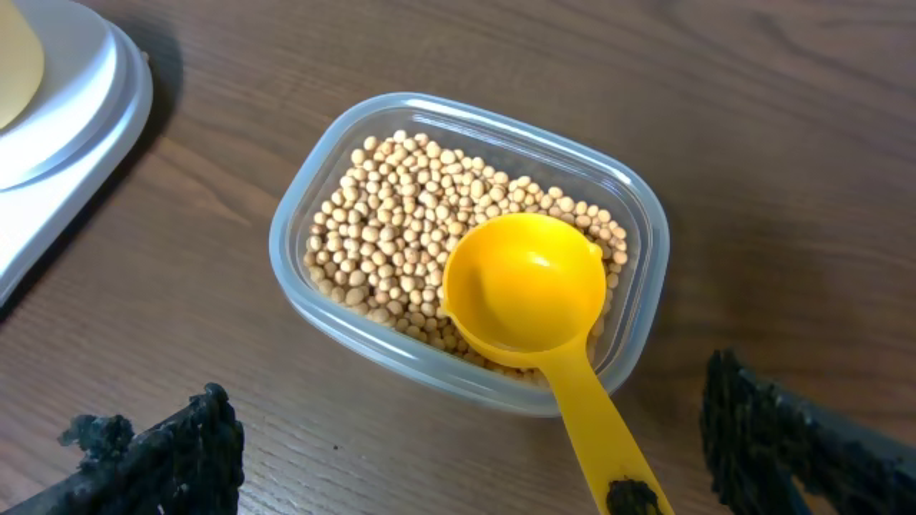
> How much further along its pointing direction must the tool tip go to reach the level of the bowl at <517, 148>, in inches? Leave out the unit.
5.9
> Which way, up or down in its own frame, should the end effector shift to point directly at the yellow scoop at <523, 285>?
down
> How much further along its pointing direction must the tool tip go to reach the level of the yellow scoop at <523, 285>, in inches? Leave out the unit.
4.6
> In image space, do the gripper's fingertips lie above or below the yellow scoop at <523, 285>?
Below
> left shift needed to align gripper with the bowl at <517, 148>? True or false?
False
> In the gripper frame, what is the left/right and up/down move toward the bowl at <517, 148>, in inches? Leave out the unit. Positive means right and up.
(1.1, 1.0)
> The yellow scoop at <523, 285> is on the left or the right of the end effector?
right
